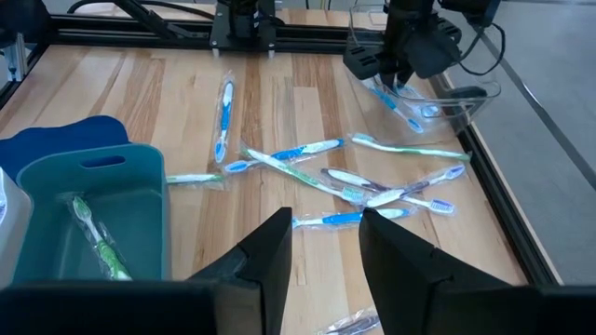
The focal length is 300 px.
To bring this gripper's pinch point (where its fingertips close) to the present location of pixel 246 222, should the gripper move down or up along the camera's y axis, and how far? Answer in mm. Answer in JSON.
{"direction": "down", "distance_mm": 51}

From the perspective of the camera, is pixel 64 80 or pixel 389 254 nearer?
pixel 389 254

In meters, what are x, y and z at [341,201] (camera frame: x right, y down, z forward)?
(0.059, 0.045, 0.414)

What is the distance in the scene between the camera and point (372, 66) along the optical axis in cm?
43.2

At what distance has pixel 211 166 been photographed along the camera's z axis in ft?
1.407

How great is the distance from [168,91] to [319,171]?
0.294 meters

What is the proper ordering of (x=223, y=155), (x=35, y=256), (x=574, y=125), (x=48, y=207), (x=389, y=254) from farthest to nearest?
(x=574, y=125) → (x=223, y=155) → (x=48, y=207) → (x=35, y=256) → (x=389, y=254)

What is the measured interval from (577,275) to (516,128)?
2.875 feet

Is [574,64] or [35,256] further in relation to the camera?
[574,64]

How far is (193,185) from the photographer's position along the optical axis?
1.339 feet

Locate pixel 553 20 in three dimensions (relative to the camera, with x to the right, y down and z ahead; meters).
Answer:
(2.234, -1.288, 2.630)

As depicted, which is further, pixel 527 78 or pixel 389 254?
pixel 527 78

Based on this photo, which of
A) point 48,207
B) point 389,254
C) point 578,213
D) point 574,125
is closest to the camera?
point 389,254

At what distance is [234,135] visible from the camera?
1.531ft

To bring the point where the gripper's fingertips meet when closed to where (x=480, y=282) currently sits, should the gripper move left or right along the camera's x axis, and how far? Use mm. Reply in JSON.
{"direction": "right", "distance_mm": 25}

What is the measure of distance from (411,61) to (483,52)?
2353 mm

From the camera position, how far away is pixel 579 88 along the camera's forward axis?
208.4 centimetres

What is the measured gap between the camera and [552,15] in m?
2.686

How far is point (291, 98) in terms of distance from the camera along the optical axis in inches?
20.75

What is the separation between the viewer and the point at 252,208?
396 mm

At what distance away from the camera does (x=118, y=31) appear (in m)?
0.579

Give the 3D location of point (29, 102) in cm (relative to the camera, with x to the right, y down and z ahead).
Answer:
(-42.1, -10.2, 47.0)

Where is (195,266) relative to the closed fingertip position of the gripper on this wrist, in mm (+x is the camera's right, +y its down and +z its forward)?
(-129, 94, 237)

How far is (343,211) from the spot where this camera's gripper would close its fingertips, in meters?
0.302

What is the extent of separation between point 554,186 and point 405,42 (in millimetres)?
1670

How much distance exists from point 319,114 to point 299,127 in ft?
0.151

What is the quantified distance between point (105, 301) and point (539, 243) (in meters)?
0.494
